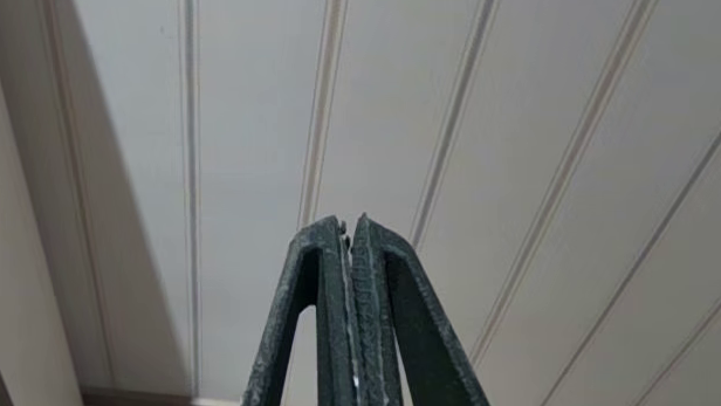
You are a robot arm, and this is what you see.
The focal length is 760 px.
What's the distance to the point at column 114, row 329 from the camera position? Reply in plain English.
The point at column 114, row 329 has a depth from the camera of 99.1 centimeters.
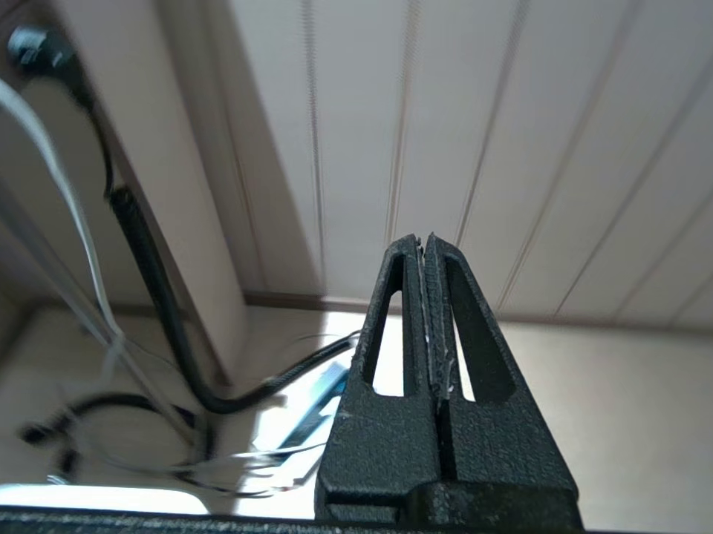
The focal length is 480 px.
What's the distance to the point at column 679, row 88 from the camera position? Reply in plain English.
The point at column 679, row 88 has a depth from the camera of 53.9 centimeters.
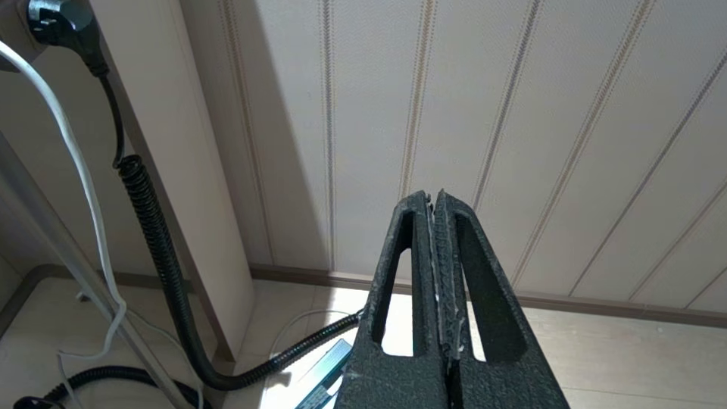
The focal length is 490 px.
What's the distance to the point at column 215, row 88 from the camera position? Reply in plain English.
The point at column 215, row 88 has a depth from the camera of 71.5 centimeters.
